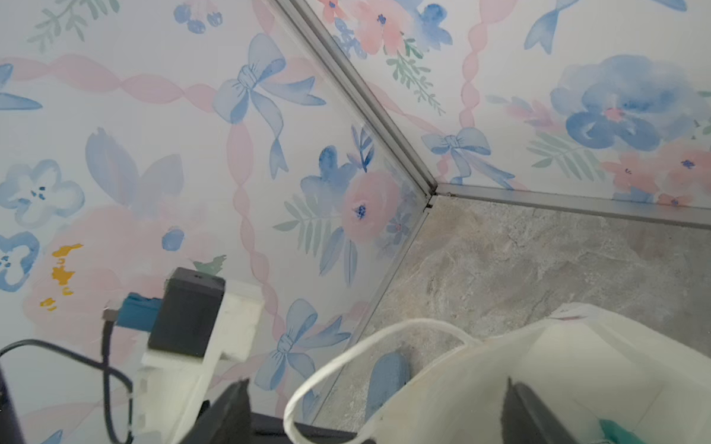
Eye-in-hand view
The spot at pixel (429, 163) and the spot at pixel (100, 415): which is further from the camera? Answer: the spot at pixel (429, 163)
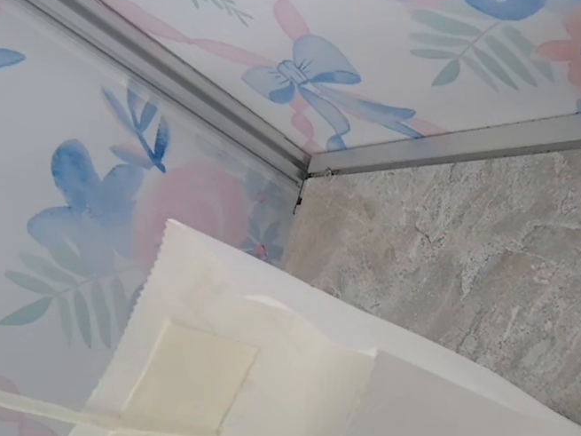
The spot at pixel (419, 234) and the spot at pixel (50, 250): which is further from the camera? Answer: the spot at pixel (50, 250)
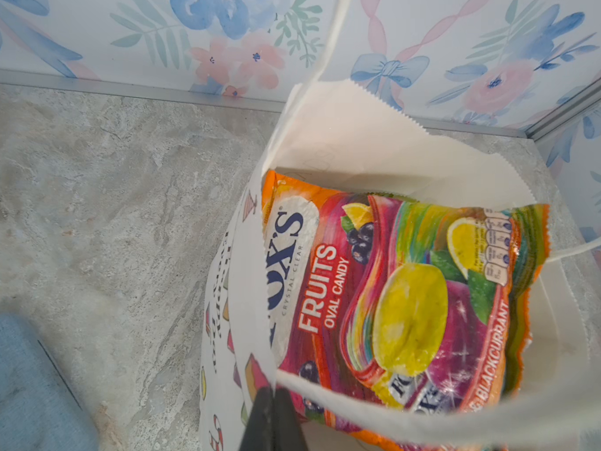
The spot at pixel (71, 336) and the spot at pixel (319, 315): which is further from the camera? Answer: the spot at pixel (71, 336)
